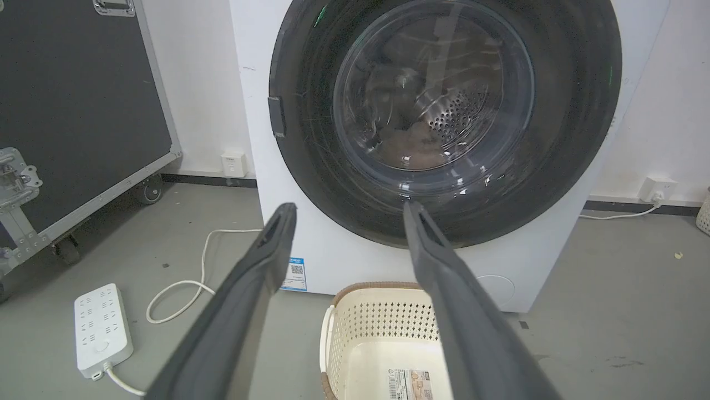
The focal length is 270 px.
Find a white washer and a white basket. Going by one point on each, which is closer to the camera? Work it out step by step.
White washer: at (541, 90), depth ≈ 38.6 cm
White basket: at (380, 345), depth ≈ 58.8 cm
Compare the depths: 38.6 < 58.8
Closer to the camera: white washer
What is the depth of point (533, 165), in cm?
41.5
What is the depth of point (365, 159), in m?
0.517
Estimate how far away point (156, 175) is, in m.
1.109
